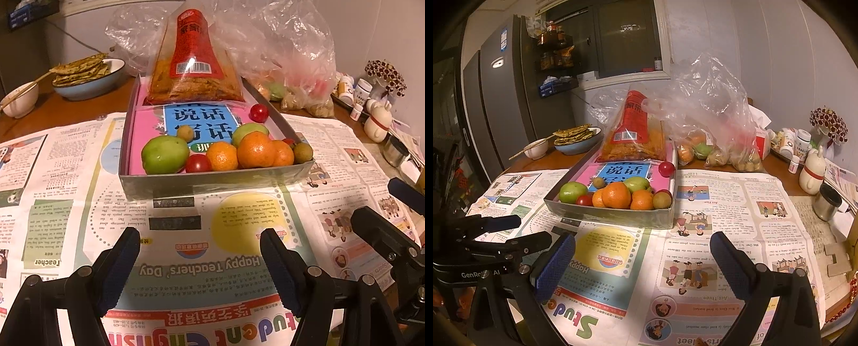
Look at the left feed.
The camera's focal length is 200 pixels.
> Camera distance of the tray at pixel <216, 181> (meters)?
It's roughly 0.203 m from the lens.
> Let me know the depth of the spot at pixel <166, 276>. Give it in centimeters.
15.4 cm from the camera.
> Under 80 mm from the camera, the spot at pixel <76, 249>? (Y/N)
N
